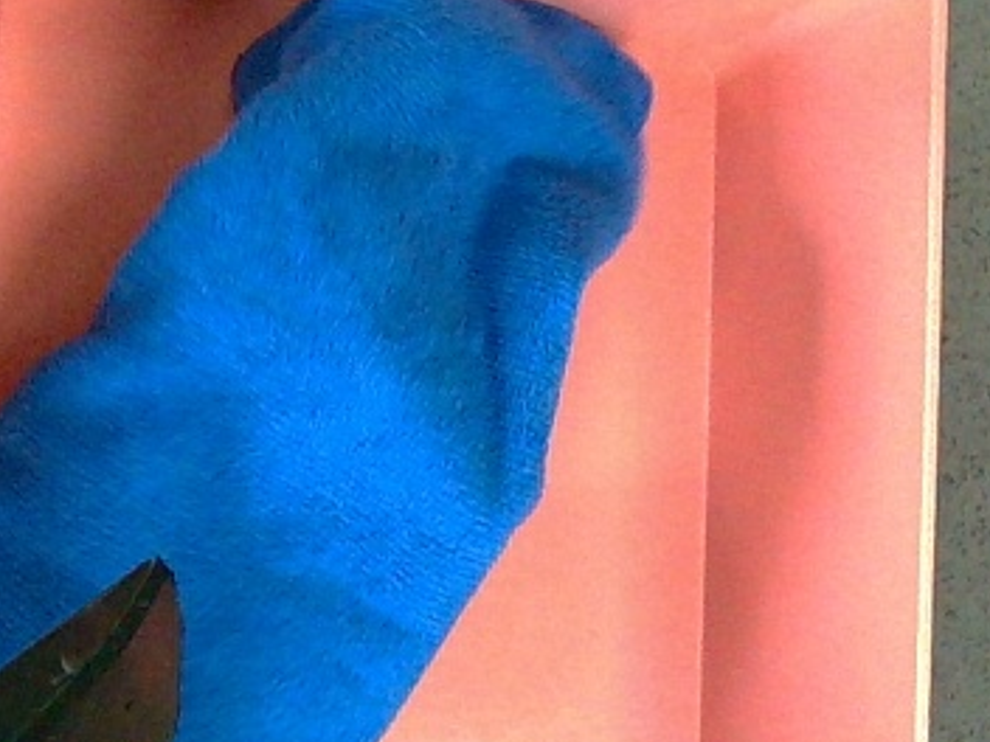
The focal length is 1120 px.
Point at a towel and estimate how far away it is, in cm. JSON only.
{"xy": [341, 422], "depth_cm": 25.5}
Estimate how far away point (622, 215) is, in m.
0.28
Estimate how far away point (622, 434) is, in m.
0.37
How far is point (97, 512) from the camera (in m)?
0.25
